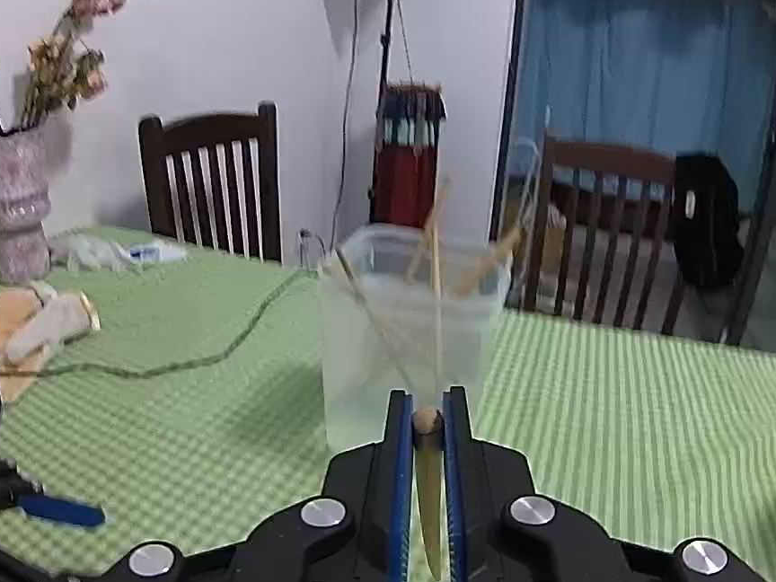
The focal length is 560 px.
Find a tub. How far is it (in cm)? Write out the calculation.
Position in the image: (410, 341)
Edge pixels: (322, 338), (497, 333)
Span in pixels = √((497 - 322)² + (338 - 333)²) = 175 px
Physical span ≈ 14.6 cm
Depth = focal length × physical span / span in pixels = 560 × 14.6 / 175 = 46.7 cm
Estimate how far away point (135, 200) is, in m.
1.14
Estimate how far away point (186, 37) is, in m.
1.17
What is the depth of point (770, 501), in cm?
43.2
